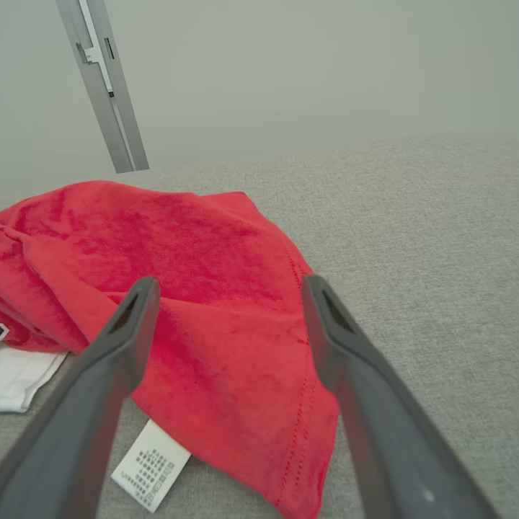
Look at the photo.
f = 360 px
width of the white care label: 0.027 metres
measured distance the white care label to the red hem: 0.080 metres
